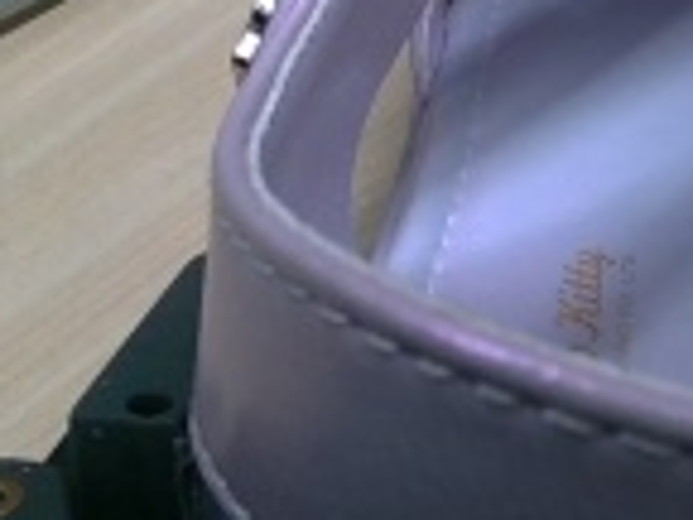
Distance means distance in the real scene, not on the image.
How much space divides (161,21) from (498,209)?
0.288ft

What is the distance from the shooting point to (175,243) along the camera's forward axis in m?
0.160

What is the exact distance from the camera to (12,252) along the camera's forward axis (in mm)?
161

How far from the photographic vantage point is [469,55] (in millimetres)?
148

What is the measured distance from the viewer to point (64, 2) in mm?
192

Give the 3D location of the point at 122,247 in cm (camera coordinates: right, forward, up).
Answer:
(-3.2, 16.0, 0.2)

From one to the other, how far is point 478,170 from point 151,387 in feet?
0.208

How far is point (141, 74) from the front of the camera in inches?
7.12

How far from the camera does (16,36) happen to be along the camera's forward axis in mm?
188

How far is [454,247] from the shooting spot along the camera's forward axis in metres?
0.124

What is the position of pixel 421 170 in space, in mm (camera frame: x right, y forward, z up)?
(10, 136, 12)

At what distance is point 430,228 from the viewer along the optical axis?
0.127 m

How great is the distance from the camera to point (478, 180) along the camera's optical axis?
13.1 centimetres

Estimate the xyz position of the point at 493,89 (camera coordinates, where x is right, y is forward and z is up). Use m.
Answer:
(0.020, 0.142, 0.023)
